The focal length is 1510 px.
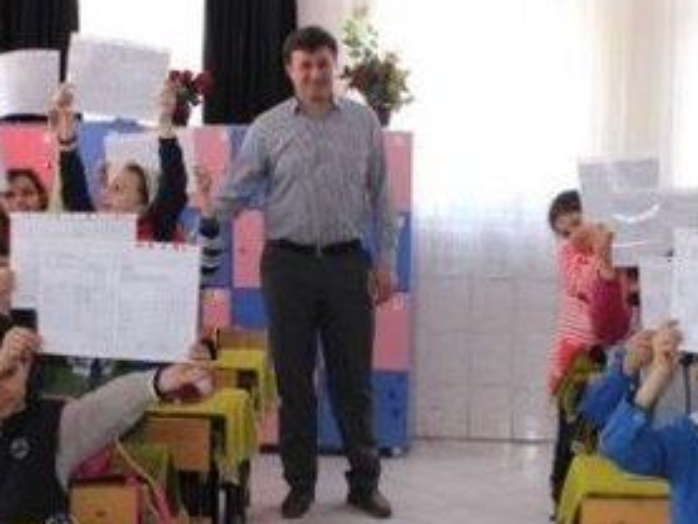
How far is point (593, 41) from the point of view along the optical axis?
24.2 feet

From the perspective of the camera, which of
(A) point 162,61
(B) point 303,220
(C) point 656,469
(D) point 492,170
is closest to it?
(C) point 656,469

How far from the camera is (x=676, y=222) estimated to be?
14.7 ft

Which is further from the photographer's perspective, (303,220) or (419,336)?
(419,336)

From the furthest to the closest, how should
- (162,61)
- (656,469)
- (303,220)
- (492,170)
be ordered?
(492,170) → (303,220) → (162,61) → (656,469)

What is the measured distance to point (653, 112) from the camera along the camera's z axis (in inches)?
289

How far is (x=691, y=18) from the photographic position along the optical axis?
7.31m

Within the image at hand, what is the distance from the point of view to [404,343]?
709 centimetres

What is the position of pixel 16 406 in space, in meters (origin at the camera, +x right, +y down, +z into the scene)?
(-0.71, 0.31, 3.27)

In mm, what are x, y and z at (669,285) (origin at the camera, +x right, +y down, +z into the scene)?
(699, 52, 3285)

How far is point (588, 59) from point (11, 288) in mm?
4685

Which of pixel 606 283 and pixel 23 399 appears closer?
pixel 23 399

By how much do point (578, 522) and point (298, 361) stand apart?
257 cm

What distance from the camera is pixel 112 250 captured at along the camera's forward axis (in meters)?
3.09

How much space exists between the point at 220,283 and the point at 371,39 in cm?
138

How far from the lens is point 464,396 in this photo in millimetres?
7555

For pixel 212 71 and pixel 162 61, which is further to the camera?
pixel 212 71

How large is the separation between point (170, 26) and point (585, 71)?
2078 millimetres

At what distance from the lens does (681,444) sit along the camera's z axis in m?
3.10

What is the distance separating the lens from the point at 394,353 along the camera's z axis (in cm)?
710

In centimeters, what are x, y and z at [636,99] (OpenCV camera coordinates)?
(140, -79, 737)

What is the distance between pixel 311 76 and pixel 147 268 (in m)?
2.77

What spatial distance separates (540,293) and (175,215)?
104 inches
